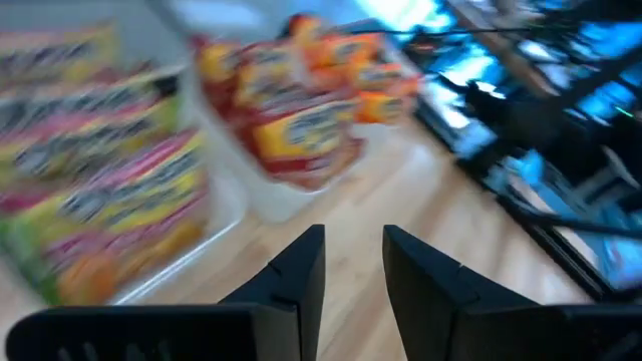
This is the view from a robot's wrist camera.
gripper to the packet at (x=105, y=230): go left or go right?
Left.
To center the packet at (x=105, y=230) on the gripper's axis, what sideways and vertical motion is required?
Left by 15.1 cm, then down by 4.3 cm.
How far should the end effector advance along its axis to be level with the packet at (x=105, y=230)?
Approximately 8.7 cm.
